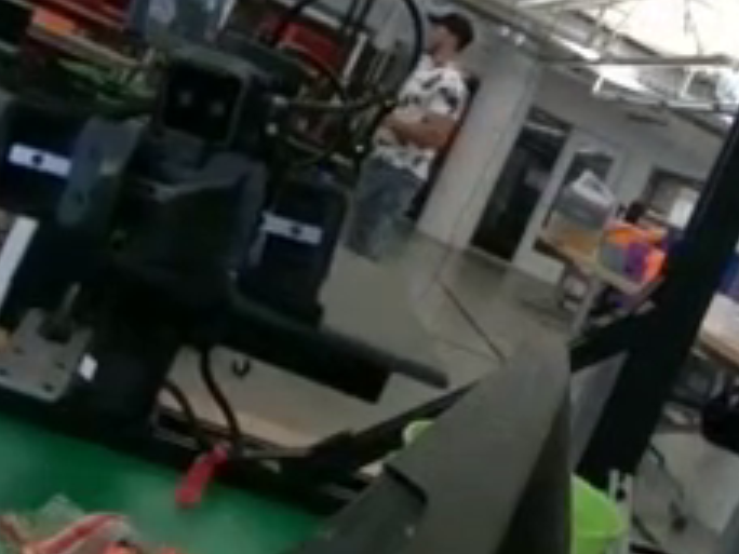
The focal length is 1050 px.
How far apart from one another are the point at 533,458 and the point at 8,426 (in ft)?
2.318

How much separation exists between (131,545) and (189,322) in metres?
0.187

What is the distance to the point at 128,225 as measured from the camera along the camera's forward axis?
0.603 m

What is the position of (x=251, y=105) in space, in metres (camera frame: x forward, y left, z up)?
(0.616, 0.065, 0.099)

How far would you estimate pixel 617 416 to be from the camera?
0.815 metres

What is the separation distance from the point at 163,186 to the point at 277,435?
1.074 feet

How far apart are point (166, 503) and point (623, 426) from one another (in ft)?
1.120

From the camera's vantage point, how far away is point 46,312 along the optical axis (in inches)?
31.99

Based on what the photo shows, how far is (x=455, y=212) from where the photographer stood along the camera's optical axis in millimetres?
4942

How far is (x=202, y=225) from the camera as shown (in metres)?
0.586

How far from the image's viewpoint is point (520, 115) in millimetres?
4836

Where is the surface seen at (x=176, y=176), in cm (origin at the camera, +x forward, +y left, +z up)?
(60.1, 10.2, 5.6)

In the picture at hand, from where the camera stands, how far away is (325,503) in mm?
796

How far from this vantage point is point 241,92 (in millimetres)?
611

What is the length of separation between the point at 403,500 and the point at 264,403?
0.849 metres

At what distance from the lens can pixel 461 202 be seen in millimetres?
4929

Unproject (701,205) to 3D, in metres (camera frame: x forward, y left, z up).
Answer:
(0.793, -0.260, 0.055)
